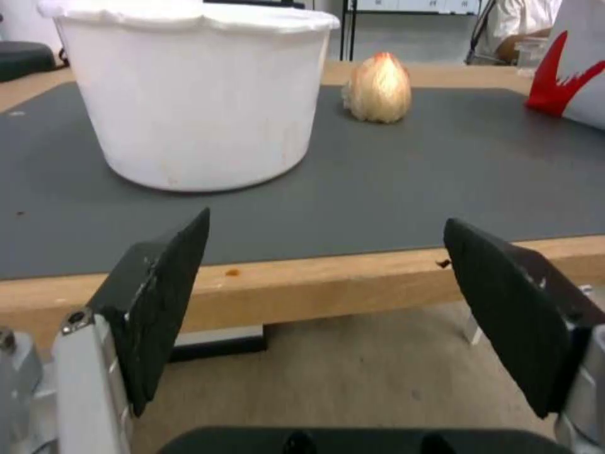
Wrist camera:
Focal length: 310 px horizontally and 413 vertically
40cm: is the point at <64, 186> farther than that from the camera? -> no
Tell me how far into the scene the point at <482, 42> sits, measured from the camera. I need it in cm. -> 201.1cm
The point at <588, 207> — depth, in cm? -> 27.0cm
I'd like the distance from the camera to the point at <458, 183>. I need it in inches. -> 11.3in
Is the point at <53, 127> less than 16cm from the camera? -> no
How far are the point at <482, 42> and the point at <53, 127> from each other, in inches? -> 94.0in
